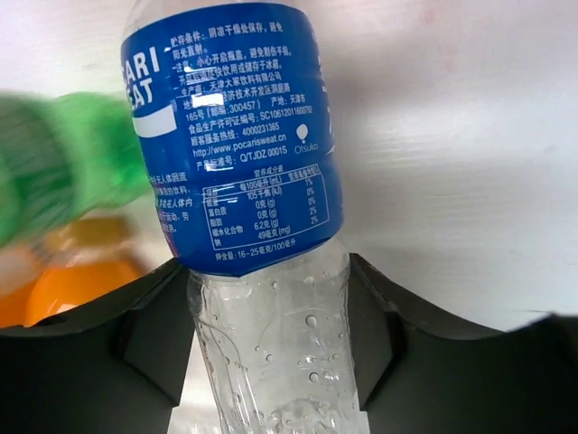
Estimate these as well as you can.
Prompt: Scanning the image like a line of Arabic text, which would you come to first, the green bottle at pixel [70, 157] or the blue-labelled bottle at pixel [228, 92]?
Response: The blue-labelled bottle

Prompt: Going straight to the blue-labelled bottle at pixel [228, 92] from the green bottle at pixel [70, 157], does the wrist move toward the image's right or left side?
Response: Right

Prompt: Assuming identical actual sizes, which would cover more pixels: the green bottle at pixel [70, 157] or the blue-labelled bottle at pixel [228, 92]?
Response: The blue-labelled bottle

